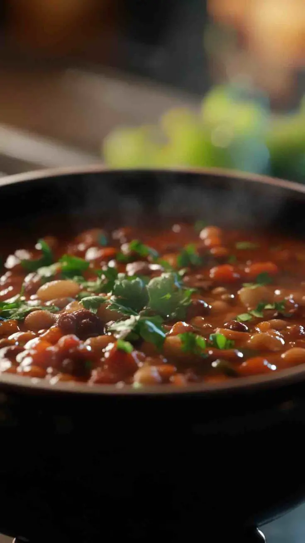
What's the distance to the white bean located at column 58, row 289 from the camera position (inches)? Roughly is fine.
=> 16
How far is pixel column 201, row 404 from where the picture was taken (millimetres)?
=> 278
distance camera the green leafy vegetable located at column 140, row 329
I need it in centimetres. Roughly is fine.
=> 36
